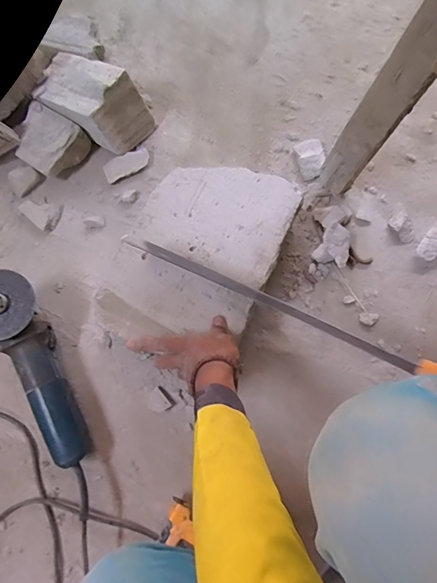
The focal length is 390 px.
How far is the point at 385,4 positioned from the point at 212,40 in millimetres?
344

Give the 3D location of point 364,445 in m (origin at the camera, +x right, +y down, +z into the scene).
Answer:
(0.074, 0.078, 0.197)

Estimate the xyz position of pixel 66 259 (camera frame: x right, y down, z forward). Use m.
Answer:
(-0.252, -0.054, 0.645)

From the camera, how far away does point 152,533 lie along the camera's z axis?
55.1cm

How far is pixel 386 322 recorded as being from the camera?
0.62m

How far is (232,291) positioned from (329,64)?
1.645ft

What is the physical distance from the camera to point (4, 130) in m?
0.64

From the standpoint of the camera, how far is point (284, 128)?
2.289 feet

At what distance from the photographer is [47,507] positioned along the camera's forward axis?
1.807 ft

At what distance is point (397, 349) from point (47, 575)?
60.0cm

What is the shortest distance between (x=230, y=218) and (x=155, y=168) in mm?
215

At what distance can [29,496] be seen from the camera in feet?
1.84

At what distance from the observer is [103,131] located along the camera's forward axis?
632mm

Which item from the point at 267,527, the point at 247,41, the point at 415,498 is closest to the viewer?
the point at 415,498

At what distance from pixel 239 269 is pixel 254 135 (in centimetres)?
29.4

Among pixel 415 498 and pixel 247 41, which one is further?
pixel 247 41

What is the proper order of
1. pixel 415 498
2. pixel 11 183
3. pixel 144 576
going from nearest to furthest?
1. pixel 415 498
2. pixel 144 576
3. pixel 11 183

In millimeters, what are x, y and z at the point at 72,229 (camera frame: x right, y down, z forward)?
(-248, -105, 659)

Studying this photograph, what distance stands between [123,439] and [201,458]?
0.32 metres

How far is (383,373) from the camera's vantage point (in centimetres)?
59.0

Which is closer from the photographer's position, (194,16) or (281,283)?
(281,283)

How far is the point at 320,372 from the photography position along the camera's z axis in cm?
60.5

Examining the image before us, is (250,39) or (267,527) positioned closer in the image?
(267,527)
